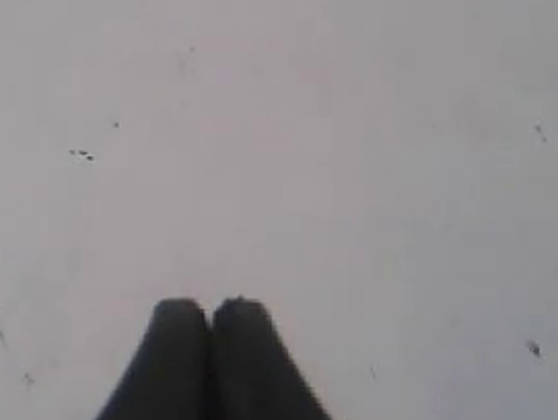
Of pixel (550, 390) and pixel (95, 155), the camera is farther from pixel (95, 155).
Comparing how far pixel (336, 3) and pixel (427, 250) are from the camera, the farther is pixel (336, 3).
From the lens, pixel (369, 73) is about 32cm away.
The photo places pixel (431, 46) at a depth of 33cm.
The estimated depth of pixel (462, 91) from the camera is 31cm.
